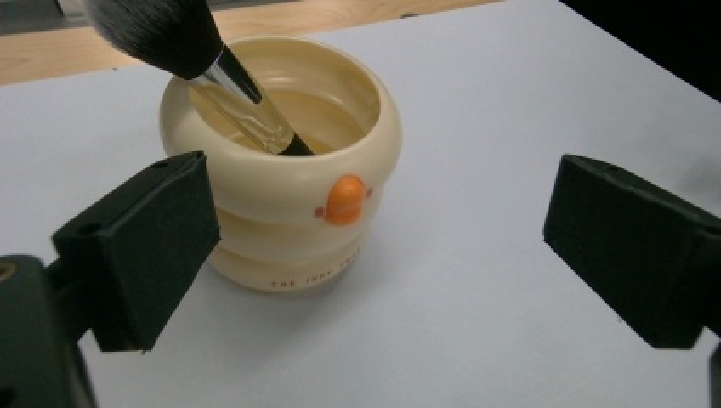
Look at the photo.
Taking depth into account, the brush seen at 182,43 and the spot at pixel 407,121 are 8.2 inches apart.
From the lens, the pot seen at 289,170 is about 5.1 inches away.
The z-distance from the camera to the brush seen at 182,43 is 5.2 inches.
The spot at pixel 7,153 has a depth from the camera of 8.7 inches.
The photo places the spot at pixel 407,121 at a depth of 12.3 inches.
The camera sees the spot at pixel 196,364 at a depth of 6.8 inches.
